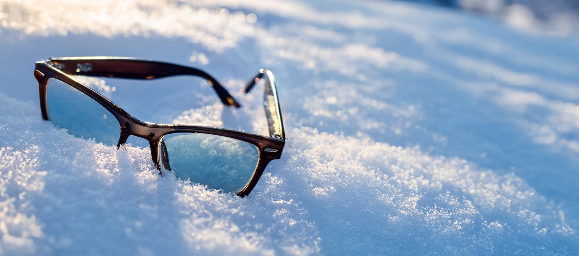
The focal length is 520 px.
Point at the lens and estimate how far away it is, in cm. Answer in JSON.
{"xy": [211, 159], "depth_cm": 25.0}
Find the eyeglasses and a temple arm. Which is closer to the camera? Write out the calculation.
Eyeglasses: at (164, 140), depth ≈ 24.1 cm
Temple arm: at (135, 71), depth ≈ 33.2 cm
Depths: 24.1 < 33.2
Closer: eyeglasses
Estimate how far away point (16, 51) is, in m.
0.318
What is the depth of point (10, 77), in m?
0.296
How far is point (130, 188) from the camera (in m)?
0.220
